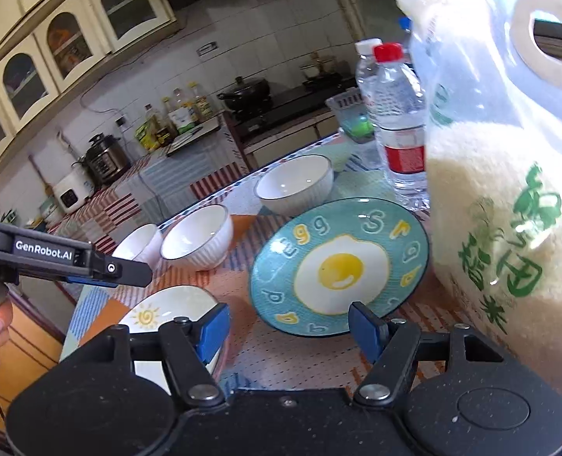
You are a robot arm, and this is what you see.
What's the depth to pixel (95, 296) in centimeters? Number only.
52.4
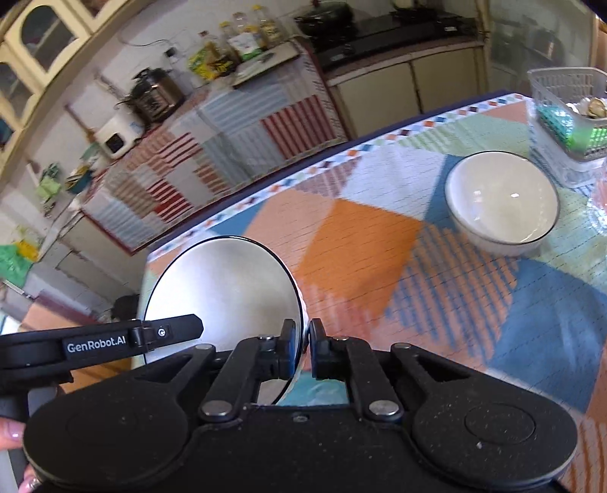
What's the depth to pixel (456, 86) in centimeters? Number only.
93.2
